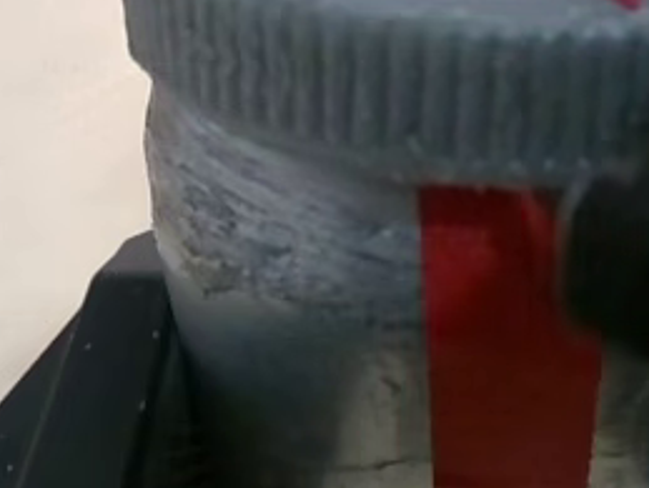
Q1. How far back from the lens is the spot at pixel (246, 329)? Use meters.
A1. 0.064 m

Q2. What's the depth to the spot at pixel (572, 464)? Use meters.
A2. 0.062 m

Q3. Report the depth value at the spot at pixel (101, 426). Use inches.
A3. 2.6 in

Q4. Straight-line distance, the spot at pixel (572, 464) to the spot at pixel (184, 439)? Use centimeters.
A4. 2.8 cm

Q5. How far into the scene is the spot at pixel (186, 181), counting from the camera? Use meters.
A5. 0.062 m

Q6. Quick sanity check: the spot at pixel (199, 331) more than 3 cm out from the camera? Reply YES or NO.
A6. YES

